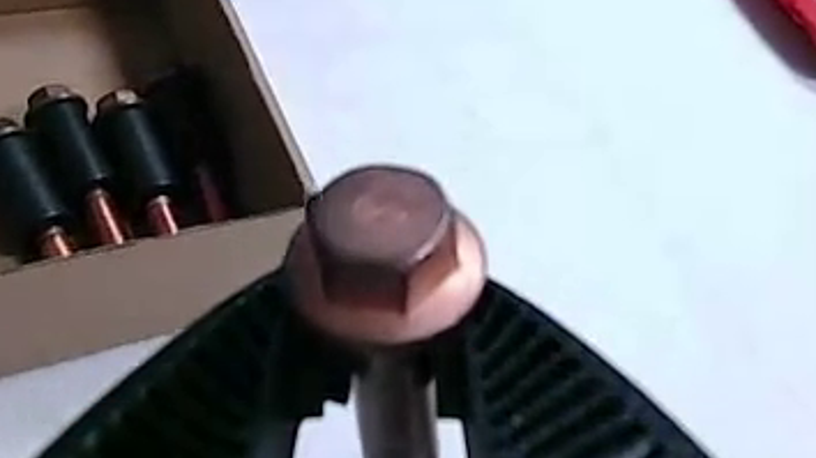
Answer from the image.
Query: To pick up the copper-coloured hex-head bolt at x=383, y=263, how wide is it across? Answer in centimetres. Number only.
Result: 2.0
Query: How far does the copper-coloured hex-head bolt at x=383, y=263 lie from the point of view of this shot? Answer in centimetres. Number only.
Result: 11.1
